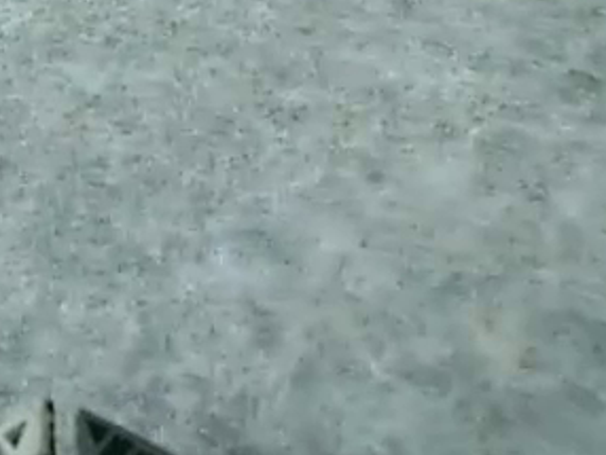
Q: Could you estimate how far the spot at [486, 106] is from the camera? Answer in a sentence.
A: Relative to the camera, the spot at [486, 106] sits at a depth of 21.8cm.
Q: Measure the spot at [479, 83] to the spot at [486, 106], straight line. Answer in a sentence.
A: The spot at [479, 83] and the spot at [486, 106] are 0.6cm apart.
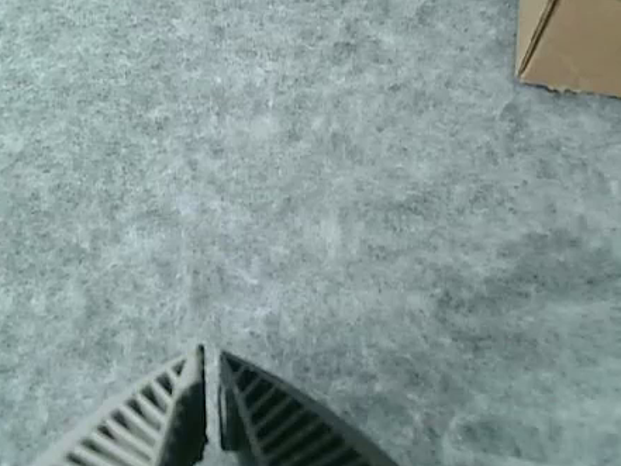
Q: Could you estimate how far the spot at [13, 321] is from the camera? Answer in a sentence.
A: Relative to the camera, the spot at [13, 321] sits at a depth of 17.4cm.
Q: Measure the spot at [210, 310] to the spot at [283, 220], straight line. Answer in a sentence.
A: The spot at [210, 310] and the spot at [283, 220] are 3.5cm apart.
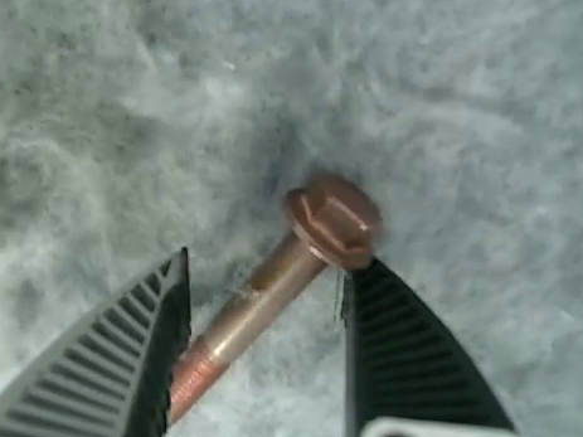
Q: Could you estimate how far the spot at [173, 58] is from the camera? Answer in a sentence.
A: Relative to the camera, the spot at [173, 58] sits at a depth of 11.7cm.
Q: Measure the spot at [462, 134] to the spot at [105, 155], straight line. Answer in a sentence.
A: The spot at [462, 134] and the spot at [105, 155] are 7.7cm apart.
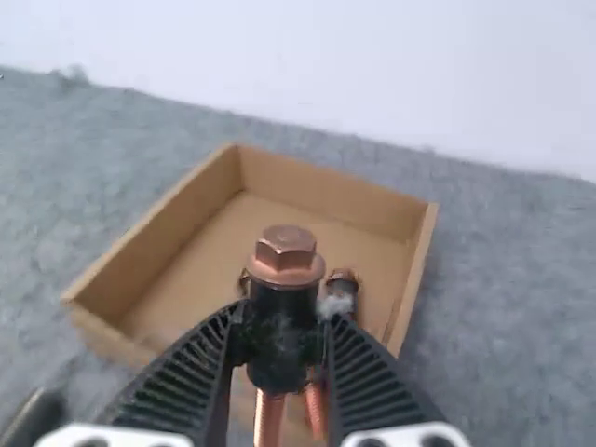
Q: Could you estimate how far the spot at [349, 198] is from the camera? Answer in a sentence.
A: Relative to the camera, the spot at [349, 198] sits at a depth of 28.3cm.
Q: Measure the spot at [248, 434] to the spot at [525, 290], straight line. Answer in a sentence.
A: The spot at [248, 434] and the spot at [525, 290] are 18.9cm apart.
